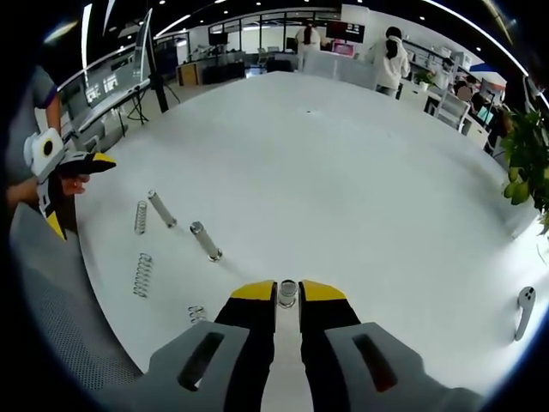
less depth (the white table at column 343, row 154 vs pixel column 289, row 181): pixel column 289, row 181
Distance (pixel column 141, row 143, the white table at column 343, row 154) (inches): 19.7
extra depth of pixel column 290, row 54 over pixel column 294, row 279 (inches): 130.8
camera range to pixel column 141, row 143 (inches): 14.4
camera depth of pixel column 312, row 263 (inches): 7.1
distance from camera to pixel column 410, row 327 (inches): 4.8
